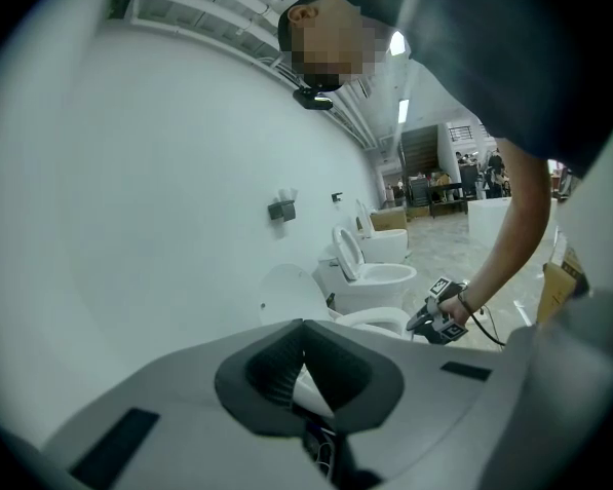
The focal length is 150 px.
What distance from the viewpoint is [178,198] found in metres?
0.544

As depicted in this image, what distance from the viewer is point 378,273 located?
4.143 ft

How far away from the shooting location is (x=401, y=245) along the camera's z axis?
185.3 cm

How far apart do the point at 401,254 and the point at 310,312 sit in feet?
5.749

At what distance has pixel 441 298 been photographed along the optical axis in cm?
31.4

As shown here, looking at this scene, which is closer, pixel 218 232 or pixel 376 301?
pixel 218 232

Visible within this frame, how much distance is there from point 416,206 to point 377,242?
2.707 m

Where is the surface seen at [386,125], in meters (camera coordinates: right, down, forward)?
(2.040, -2.991, 3.059)

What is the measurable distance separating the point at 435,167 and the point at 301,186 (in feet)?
14.405

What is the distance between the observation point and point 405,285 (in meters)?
0.981

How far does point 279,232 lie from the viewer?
1083mm

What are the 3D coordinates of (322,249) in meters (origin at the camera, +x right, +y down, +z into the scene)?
(0.168, 0.043, 1.564)

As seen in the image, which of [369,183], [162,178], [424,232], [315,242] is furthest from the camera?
[369,183]

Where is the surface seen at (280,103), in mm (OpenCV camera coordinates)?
(-246, -1427, 1204)

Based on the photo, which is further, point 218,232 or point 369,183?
point 369,183

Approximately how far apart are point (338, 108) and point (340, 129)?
47.6 cm

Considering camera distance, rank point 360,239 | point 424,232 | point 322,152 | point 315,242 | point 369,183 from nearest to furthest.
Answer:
1. point 315,242
2. point 322,152
3. point 360,239
4. point 424,232
5. point 369,183

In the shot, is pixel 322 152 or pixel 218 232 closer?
pixel 218 232

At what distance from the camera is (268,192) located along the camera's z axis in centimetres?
101.8

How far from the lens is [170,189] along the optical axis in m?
0.516

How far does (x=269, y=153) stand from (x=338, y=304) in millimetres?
1404

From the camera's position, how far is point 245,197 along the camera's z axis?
0.863 meters

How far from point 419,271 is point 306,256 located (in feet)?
4.500
